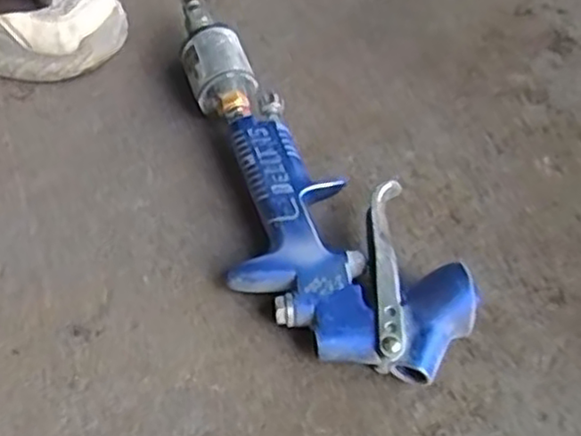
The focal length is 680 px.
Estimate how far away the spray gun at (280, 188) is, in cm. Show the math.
Opposite edges: (181, 57), (473, 328)
Actual span: about 22.1 cm
Span in pixels = sqrt((473 - 181)^2 + (328 - 57)^2) = 398 px
Depth = focal length * actual span / span in pixels = 680 * 22.1 / 398 = 37.8 cm
